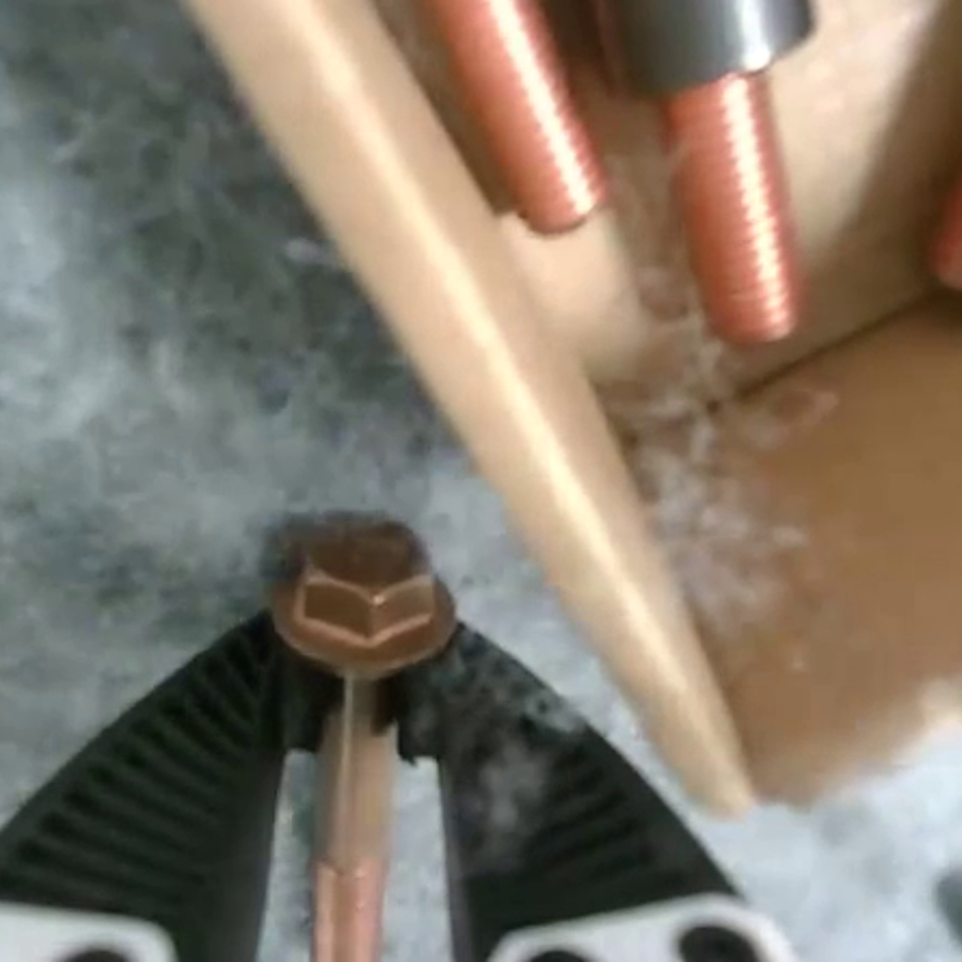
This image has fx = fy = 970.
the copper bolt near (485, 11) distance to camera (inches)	3.2
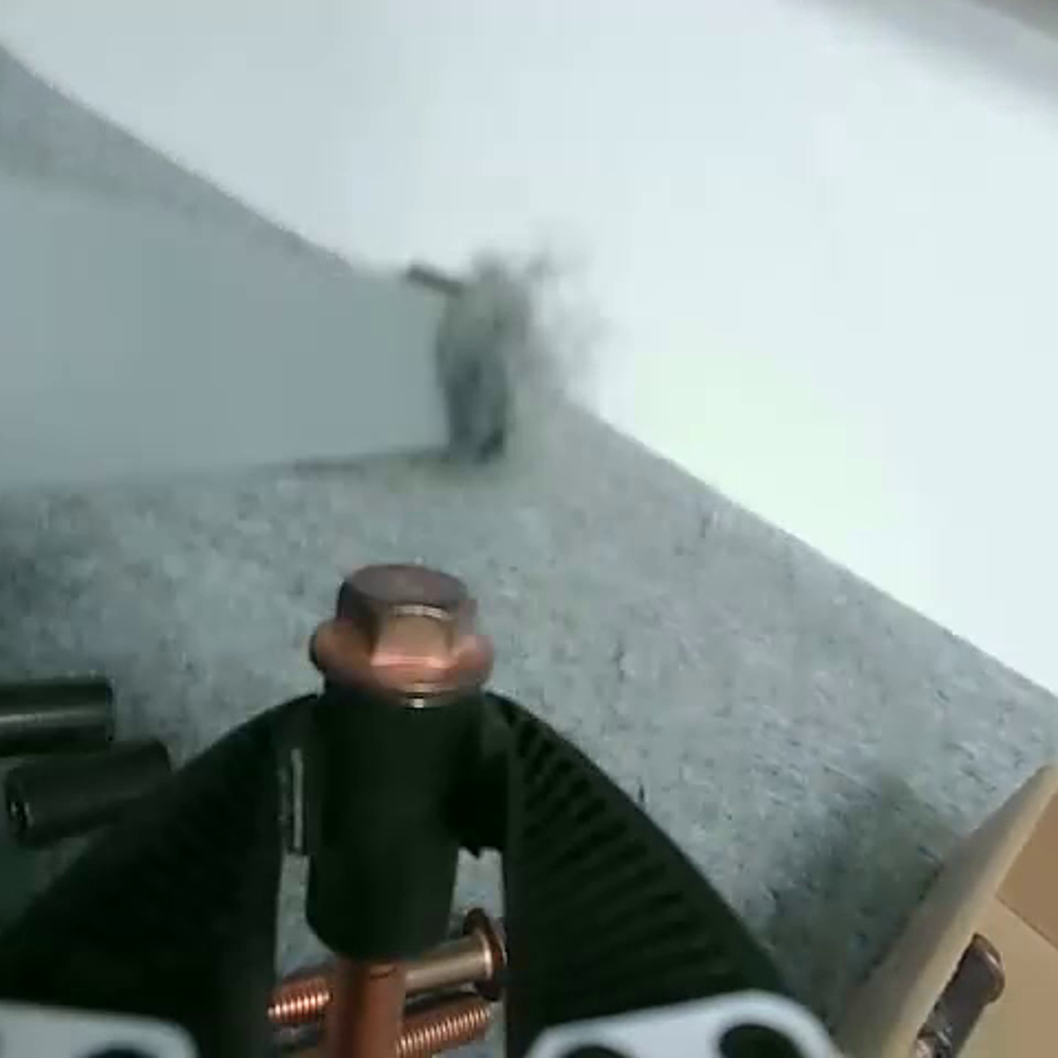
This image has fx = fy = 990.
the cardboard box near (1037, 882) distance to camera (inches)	11.9
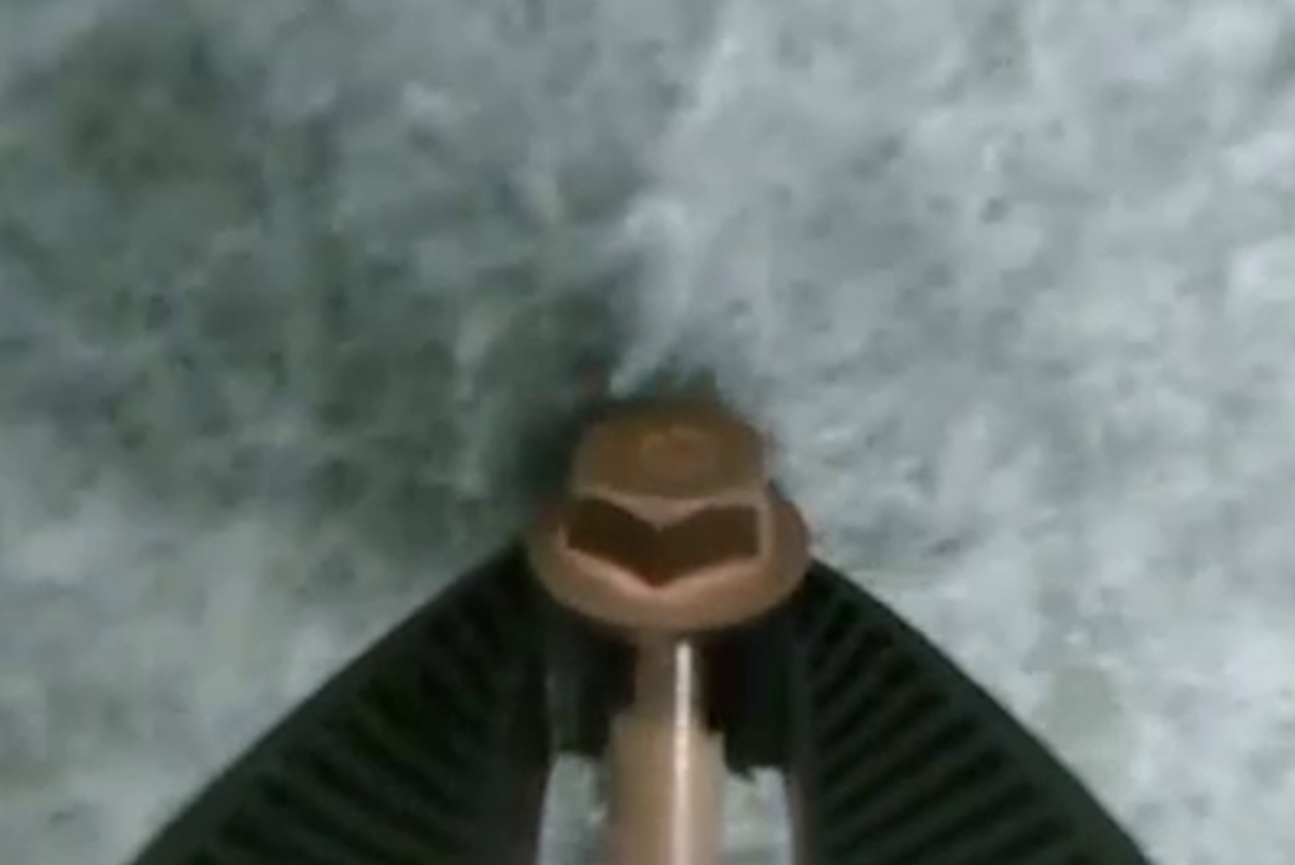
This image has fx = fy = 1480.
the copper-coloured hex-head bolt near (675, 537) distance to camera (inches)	4.0
